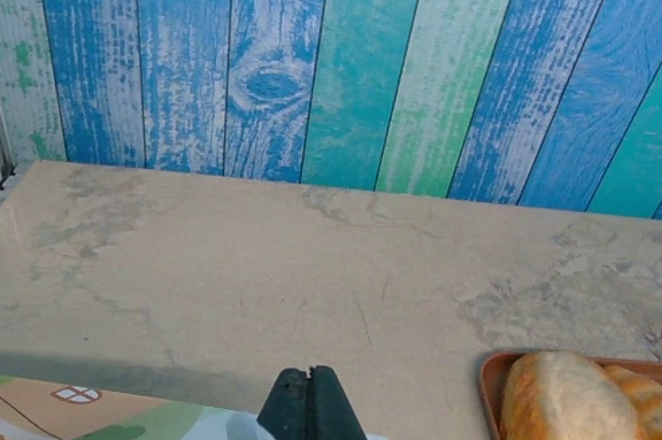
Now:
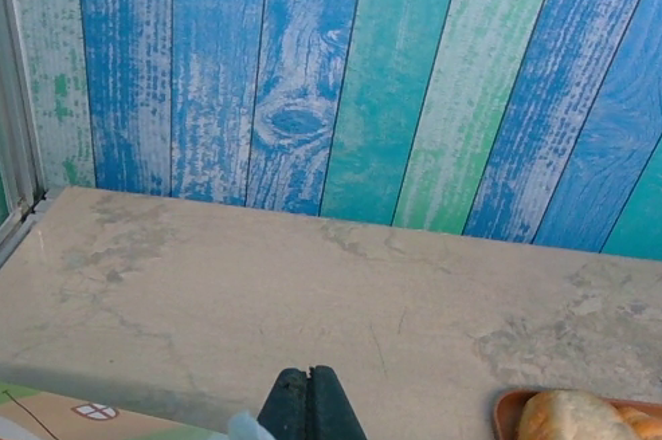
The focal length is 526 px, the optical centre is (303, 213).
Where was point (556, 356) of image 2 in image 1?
[542, 316]
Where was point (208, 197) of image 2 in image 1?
[185, 167]
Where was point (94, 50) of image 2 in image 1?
[55, 14]
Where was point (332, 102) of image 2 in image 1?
[309, 64]
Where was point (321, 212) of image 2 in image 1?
[302, 179]
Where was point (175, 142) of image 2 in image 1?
[147, 111]
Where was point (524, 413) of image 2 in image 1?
[510, 375]
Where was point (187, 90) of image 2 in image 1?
[156, 55]
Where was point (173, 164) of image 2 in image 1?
[147, 134]
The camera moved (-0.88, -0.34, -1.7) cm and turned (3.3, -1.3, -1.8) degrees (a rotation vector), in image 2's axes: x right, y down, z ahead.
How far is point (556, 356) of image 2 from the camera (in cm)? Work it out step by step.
Match in image 1: (542, 316)
Lens distortion: small
Without the rotation = (542, 316) rotated by (-3.3, 1.3, 1.8) degrees = (556, 357)
Disparity in y = 357 - 356 = 1 px, too small to triangulate
Depth ≈ 50.8 cm
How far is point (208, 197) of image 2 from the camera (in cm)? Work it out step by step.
Match in image 1: (185, 167)
Lens distortion: small
Without the rotation = (185, 167) rotated by (-3.3, 1.3, 1.8) degrees = (199, 194)
Disparity in x = 199 - 208 = -9 px, too small to triangulate
Depth ≈ 66.6 cm
